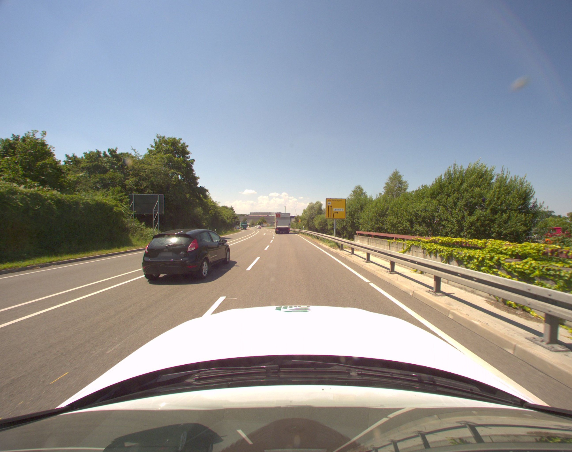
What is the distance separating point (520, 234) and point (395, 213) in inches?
363

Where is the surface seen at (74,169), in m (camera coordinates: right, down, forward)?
(-20.28, -5.16, 20.14)

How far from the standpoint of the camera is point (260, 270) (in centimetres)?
735

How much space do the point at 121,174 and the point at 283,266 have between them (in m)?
23.6

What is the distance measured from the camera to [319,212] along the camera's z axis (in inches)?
2695

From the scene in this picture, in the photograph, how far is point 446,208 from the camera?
1670 centimetres

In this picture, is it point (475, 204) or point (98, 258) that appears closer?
point (98, 258)

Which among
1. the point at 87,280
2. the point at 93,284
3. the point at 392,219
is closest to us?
the point at 93,284

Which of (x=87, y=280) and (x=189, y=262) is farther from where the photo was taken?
(x=87, y=280)

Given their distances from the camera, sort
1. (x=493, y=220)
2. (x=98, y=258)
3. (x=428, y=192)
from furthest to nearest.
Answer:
(x=428, y=192), (x=493, y=220), (x=98, y=258)

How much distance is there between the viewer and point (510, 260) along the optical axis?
3982mm

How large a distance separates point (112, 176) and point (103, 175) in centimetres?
87

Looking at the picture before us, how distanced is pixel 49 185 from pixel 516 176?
32509 millimetres

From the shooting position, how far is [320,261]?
882cm

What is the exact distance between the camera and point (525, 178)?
564 inches

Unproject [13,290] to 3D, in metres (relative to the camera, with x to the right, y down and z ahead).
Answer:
(-6.83, 1.60, 5.28)

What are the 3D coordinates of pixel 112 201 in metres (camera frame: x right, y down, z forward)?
(-12.28, -1.57, 14.84)

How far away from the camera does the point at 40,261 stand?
852cm

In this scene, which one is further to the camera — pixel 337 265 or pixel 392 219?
pixel 392 219

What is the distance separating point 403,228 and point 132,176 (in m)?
28.8

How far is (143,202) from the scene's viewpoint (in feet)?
64.3

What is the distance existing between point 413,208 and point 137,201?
2461 cm

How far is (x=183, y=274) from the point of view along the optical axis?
517cm
